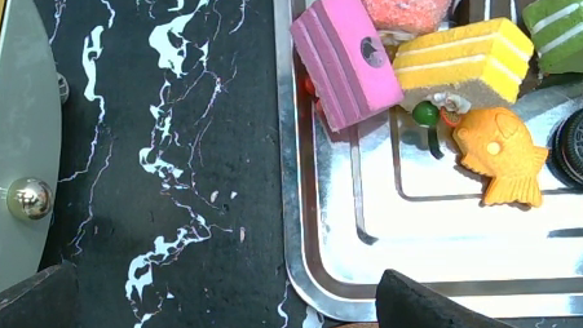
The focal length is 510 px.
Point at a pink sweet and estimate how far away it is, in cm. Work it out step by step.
Location: (335, 35)
Opposite edges: (308, 73), (380, 42)
Apparent size = √((380 − 308)² + (73 − 42)²) = 78 px
Physical size ≈ 4.1 cm
Distance from the camera = focal length × physical size ÷ apparent size = 510 × 4.1 ÷ 78 = 26.8 cm
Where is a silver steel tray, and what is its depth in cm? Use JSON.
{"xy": [372, 203], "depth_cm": 28.8}
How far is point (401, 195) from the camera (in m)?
0.286
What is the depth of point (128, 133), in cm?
32.2
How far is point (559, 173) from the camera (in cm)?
27.4
